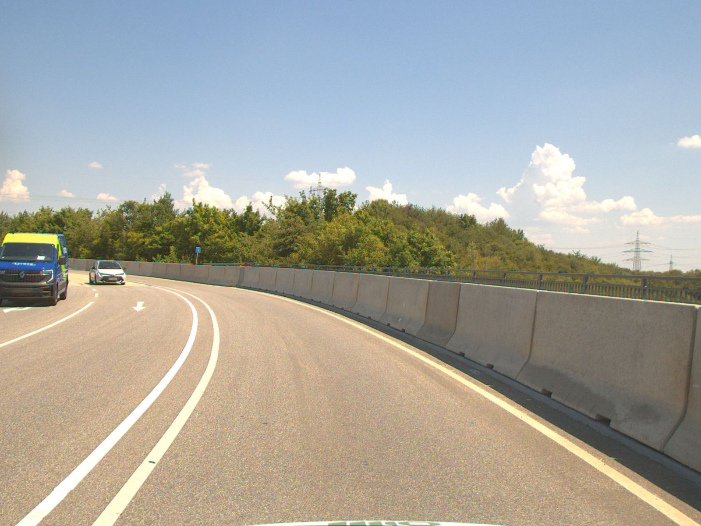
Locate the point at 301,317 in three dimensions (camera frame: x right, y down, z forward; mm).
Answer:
(-1385, 1458, 19886)

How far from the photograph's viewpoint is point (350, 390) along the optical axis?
856 cm

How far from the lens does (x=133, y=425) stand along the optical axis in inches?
261

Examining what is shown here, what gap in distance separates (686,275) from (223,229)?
223 ft

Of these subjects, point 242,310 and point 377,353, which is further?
point 242,310

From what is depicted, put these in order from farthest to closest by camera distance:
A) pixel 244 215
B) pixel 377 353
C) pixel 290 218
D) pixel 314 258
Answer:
pixel 244 215, pixel 290 218, pixel 314 258, pixel 377 353

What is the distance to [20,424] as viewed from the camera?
667 centimetres

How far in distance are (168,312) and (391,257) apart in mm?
20595

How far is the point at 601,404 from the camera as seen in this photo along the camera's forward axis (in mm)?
6788

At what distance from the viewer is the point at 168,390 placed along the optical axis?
8.49 meters

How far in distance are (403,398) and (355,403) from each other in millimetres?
637

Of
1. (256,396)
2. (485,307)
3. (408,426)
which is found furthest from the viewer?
(485,307)

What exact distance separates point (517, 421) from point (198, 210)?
71.5 meters

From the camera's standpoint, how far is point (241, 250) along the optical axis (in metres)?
64.1

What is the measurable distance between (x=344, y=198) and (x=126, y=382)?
46098 millimetres

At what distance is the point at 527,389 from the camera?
338 inches

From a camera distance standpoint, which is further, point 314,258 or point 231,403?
point 314,258

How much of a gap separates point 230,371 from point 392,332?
6.21 meters

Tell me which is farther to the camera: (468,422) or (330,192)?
(330,192)

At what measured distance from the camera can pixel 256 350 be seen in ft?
40.9

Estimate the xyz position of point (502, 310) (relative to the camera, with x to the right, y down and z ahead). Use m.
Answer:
(2.22, 0.66, 10.39)

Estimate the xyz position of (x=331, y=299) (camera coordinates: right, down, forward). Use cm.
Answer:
(-68, 121, 2485)

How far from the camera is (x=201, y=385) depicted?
8.76 m
